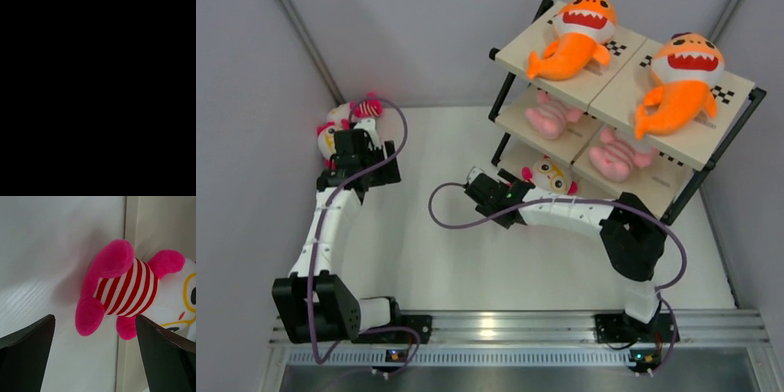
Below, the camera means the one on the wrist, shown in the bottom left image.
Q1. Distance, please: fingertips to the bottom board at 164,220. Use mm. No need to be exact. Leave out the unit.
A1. 191

